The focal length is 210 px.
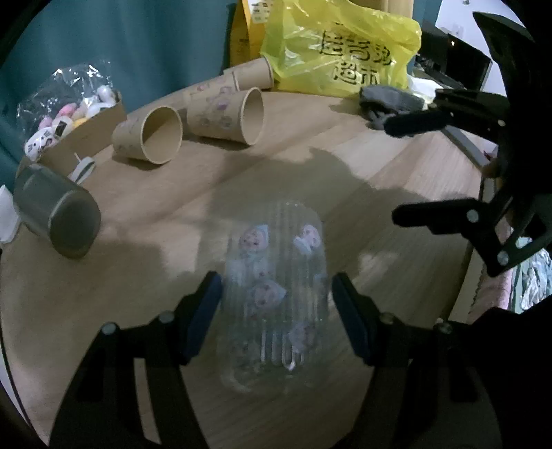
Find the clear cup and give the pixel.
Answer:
[276,290]

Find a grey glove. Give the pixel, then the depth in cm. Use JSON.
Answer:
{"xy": [388, 100], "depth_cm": 26.4}

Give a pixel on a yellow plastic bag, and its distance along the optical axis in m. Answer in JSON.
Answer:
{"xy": [342, 52], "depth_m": 0.291}

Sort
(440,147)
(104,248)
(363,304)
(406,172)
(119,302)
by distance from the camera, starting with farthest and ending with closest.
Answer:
(440,147) > (406,172) > (104,248) > (119,302) > (363,304)

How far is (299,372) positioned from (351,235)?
0.427 feet

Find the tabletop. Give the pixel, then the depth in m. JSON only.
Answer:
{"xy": [207, 193], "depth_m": 0.201}

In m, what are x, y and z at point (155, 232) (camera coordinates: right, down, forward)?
(-0.111, 0.008, 0.174)

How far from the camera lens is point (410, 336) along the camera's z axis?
62 millimetres

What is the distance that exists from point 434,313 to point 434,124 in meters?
0.159

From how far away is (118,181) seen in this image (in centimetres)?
21.2

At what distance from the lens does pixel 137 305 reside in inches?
5.35

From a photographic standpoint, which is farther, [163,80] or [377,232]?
[163,80]

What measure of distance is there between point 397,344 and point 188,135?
30.9 centimetres

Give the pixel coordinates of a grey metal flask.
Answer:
[57, 211]

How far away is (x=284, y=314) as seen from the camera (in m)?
0.087

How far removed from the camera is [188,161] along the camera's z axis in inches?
9.00

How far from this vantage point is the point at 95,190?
204 mm

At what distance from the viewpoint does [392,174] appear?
22.7 cm

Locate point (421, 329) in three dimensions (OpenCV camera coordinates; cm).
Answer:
(6.1, 4.4, 6.5)

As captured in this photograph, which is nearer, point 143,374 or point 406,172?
point 143,374

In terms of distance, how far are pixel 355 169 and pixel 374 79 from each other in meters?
0.256

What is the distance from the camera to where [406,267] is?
0.532 ft
